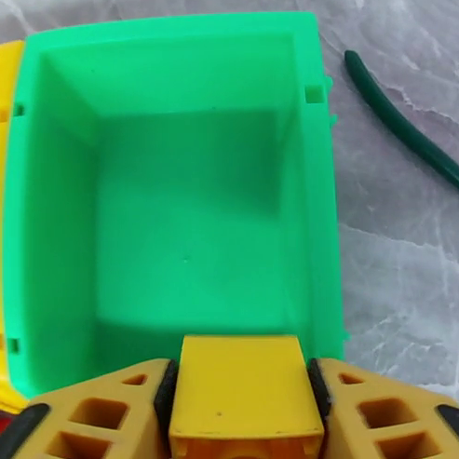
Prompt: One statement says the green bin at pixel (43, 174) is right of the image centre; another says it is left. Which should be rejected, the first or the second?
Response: the first

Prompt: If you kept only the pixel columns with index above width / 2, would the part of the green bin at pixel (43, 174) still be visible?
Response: no

